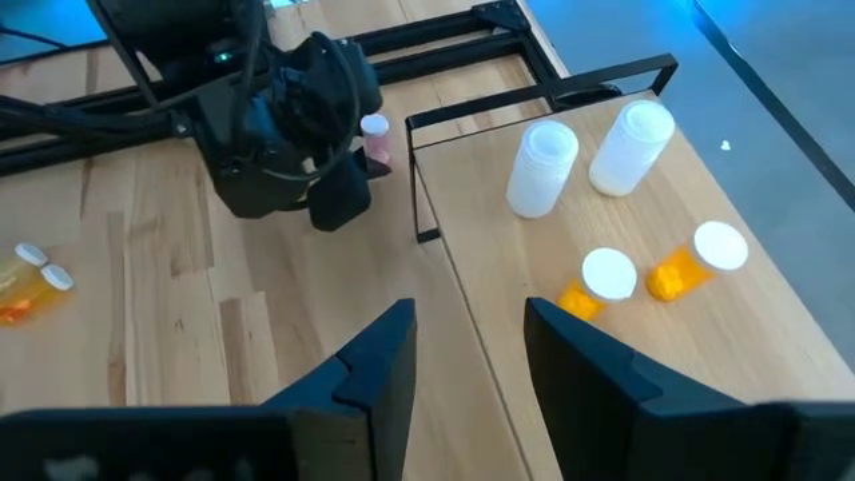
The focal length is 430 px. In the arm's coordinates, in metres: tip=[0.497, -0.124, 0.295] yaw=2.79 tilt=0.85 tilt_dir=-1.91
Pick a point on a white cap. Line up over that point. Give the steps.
White cap: at (609, 275)
Going straight down, the gripper lands at: (452, 426)
Offset right in the picture ≈ 0.073 m
Offset up in the picture ≈ 0.049 m
Picture right, in the arm's axes = (cos(yaw), sin(yaw)) = (cos(2.79), sin(2.79)) = (-0.939, 0.344)
Picture up, in the arm's axes = (-sin(yaw), cos(yaw)) = (-0.344, -0.939)
Move = offset right × picture right + offset up × picture up = 0.073 × (-0.939, 0.344) + 0.049 × (-0.344, -0.939) = (-0.085, -0.021) m
Goal = tip + move = (0.497, -0.124) + (-0.085, -0.021) = (0.412, -0.145) m
Distance to move = √((-0.085)² + (-0.021)²) = 0.088 m
Lined up already (within 0.02 m)? 0.088 ≥ 0.02, so no
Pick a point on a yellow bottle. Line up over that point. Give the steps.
Yellow bottle: at (714, 253)
Going straight down, the gripper lands at: (452, 426)
Offset right in the picture ≈ 0.126 m
Offset up in the picture ≈ 0.061 m
Picture right, in the arm's axes = (cos(yaw), sin(yaw)) = (cos(2.79), sin(2.79)) = (-0.939, 0.344)
Picture up, in the arm's axes = (-sin(yaw), cos(yaw)) = (-0.344, -0.939)
Move = offset right × picture right + offset up × picture up = 0.126 × (-0.939, 0.344) + 0.061 × (-0.344, -0.939) = (-0.139, -0.014) m
Goal = tip + move = (0.497, -0.124) + (-0.139, -0.014) = (0.358, -0.138) m
Distance to move = √((-0.139)² + (-0.014)²) = 0.140 m
Lined up already (within 0.02 m)? 0.140 ≥ 0.02, so no
